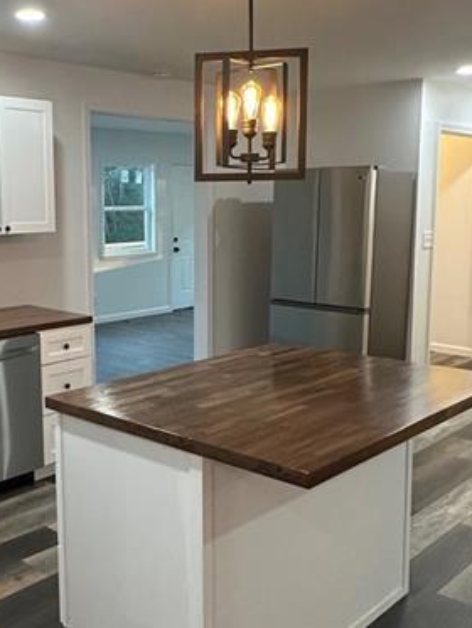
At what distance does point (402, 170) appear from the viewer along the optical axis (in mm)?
5593

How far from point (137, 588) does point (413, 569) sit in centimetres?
145

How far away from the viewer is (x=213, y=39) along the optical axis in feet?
12.9

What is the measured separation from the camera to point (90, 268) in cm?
461

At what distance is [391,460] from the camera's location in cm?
264

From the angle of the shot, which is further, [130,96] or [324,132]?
[324,132]

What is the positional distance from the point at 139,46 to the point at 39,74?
2.21 ft

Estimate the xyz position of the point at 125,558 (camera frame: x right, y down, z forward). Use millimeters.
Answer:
(-335, 733, 2119)

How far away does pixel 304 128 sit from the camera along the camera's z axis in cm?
217

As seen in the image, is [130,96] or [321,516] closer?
[321,516]

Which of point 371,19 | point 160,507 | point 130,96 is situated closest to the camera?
point 160,507

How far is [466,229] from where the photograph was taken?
22.3ft

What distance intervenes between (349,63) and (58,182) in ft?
6.85

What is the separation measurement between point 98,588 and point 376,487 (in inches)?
40.4

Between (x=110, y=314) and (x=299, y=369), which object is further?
(x=110, y=314)

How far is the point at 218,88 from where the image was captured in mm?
2179

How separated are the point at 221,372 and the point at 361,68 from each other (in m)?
3.23

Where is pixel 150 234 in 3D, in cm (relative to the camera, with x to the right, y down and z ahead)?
(-111, -102, 910)

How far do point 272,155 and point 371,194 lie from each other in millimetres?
2869

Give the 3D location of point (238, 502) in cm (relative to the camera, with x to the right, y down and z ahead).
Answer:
(0, 52, 199)

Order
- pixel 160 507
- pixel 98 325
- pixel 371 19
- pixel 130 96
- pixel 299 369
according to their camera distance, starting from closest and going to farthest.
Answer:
pixel 160 507
pixel 299 369
pixel 371 19
pixel 130 96
pixel 98 325

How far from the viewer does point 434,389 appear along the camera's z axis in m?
2.35

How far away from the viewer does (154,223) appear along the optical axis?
358 inches
